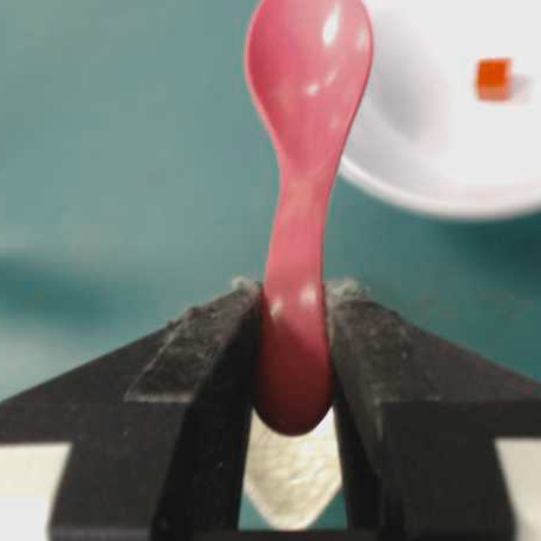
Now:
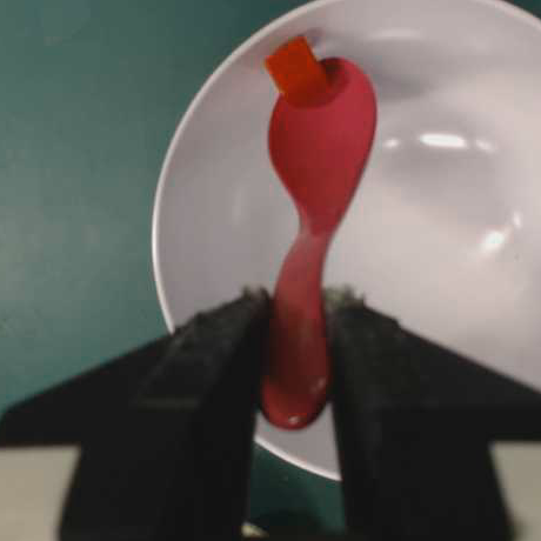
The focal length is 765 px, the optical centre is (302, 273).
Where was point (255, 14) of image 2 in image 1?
out of view
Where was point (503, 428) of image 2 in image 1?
on the gripper
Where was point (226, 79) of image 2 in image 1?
out of view
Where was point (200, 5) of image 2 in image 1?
out of view
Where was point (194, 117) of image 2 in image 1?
out of view
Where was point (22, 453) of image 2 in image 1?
on the gripper
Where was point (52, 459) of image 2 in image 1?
on the gripper
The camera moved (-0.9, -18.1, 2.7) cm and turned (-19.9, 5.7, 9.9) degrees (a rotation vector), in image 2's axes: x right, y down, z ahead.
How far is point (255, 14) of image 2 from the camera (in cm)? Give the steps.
Match in image 1: out of view, so can't triangulate
Depth by eye: about 24.3 cm
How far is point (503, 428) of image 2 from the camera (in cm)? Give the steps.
Match in image 1: it moves with the camera, so can't triangulate
Depth by eye: about 8.4 cm
